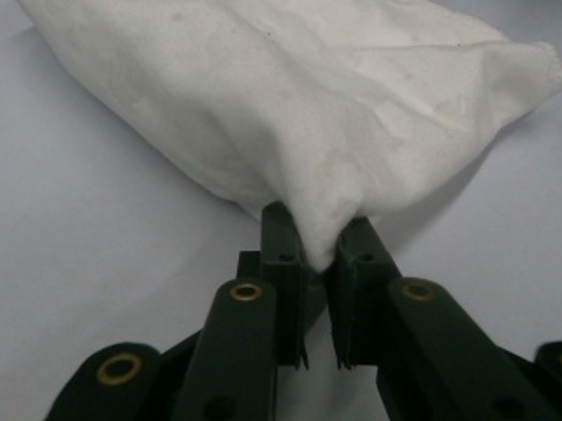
Estimate the true distance between the point at (167, 195) and the point at (531, 327).
11.2 centimeters
Quick check: how far is the point at (72, 279) from the point at (65, 342)?
1.7 centimeters
At what distance from the camera does the point at (167, 195) appear?
12.1 centimeters
